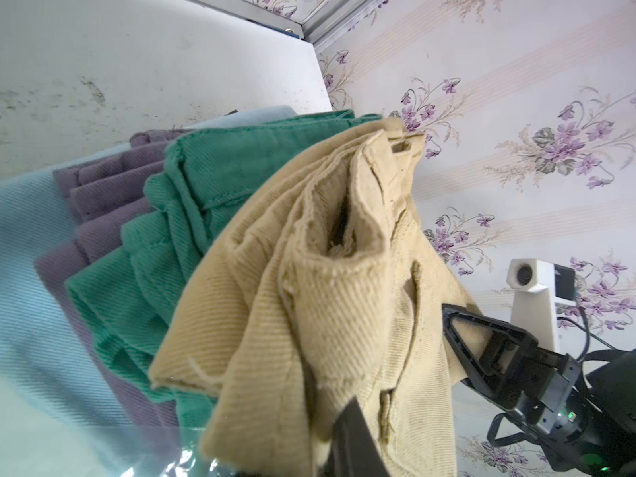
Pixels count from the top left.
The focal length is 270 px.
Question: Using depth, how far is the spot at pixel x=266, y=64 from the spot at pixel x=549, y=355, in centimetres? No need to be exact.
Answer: roughly 43 cm

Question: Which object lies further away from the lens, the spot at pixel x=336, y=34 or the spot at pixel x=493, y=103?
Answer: the spot at pixel x=336, y=34

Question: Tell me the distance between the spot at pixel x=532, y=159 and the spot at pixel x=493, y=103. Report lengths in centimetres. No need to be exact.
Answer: roughly 10 cm

